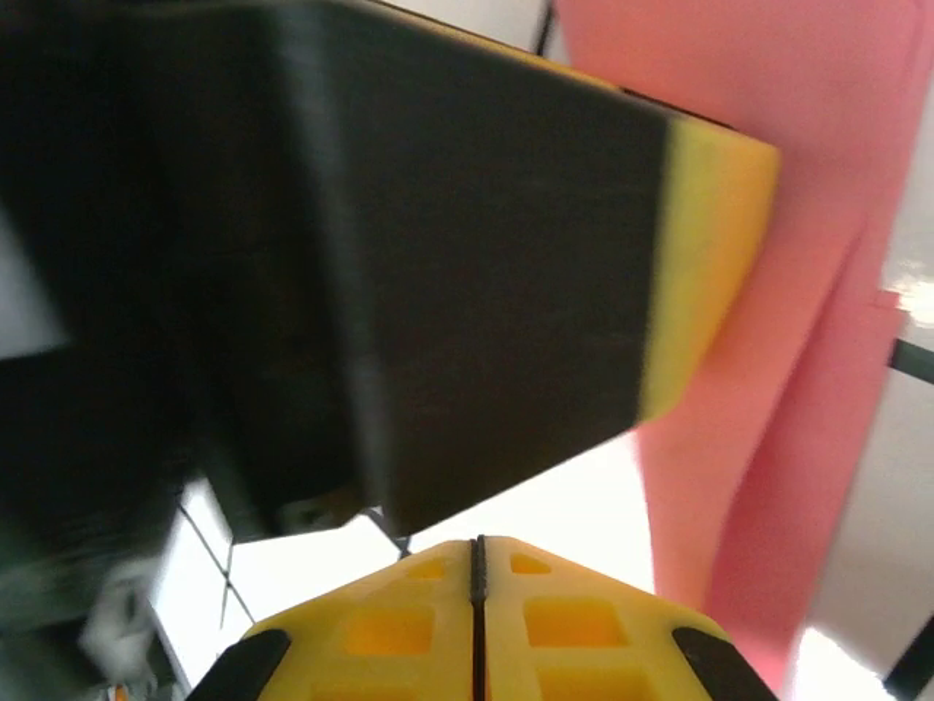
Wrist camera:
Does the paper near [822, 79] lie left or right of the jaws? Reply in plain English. Horizontally, the paper near [822, 79] is offset from the gripper to the right.
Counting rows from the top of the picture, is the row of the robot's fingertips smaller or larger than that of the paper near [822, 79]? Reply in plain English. The row number is larger for the robot's fingertips.
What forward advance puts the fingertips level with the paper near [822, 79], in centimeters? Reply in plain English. Depth-wise, along the approach, the paper near [822, 79] lies in front of the fingers by 2.4 cm.
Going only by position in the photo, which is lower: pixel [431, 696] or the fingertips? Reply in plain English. Pixel [431, 696] is lower in the photo.
